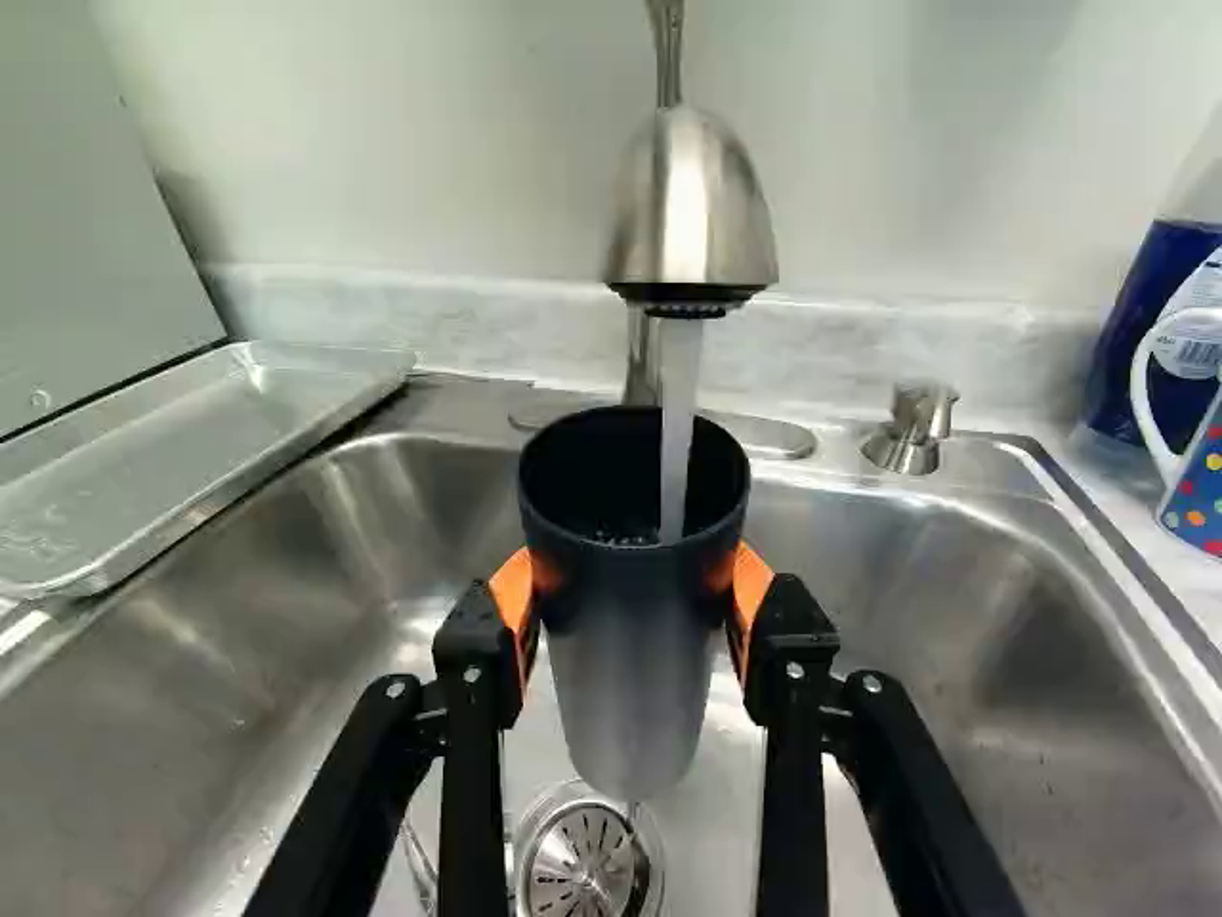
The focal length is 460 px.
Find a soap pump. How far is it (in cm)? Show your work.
Location: (915, 426)
Edges: (894, 471), (927, 381)
Apparent size = √((927 − 894)² + (471 − 381)²) = 96 px
True size ≈ 6.7 cm
Distance from the camera = focal length × true size / apparent size = 460 × 6.7 / 96 = 32.1 cm
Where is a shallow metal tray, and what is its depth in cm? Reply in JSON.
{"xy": [182, 461], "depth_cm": 36.2}
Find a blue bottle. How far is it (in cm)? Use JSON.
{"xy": [1146, 316], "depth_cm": 28.4}
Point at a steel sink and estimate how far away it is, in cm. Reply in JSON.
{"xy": [955, 633], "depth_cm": 32.9}
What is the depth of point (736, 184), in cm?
12.2
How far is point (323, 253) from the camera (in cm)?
48.2
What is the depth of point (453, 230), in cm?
44.0
